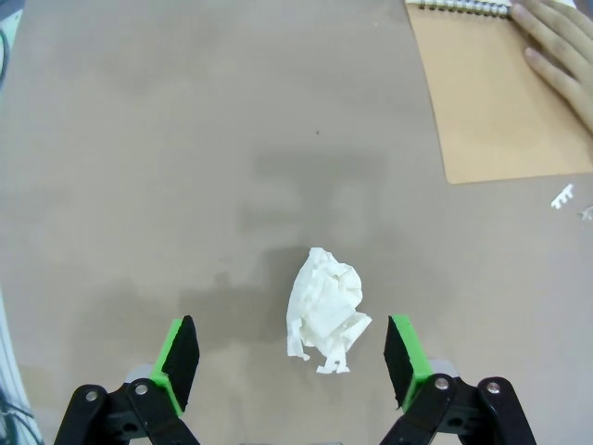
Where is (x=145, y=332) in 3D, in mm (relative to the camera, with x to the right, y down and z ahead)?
(-102, 68, 205)

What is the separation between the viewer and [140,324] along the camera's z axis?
205mm

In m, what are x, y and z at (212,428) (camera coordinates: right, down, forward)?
(-0.059, 0.140, 0.206)

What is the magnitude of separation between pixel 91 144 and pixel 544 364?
1.269 feet

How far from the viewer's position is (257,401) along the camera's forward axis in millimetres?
206

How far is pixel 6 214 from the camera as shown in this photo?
0.20 meters

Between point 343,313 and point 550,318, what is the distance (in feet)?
0.59

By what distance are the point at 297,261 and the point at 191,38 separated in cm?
17.2

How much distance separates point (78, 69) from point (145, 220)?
14.0 cm

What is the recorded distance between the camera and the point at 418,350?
0.10 meters

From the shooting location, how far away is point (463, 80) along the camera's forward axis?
20.2 centimetres

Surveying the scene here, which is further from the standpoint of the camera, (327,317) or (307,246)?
(307,246)

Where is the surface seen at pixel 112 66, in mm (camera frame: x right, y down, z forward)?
(-136, -123, 204)

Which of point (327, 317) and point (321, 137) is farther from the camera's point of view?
point (321, 137)

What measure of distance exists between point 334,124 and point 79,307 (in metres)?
0.22

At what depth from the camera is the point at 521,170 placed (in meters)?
0.20

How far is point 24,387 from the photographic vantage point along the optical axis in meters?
0.21

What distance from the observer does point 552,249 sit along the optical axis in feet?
0.67

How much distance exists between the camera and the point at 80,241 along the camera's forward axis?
8.08 inches

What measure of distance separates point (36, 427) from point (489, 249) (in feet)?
1.35
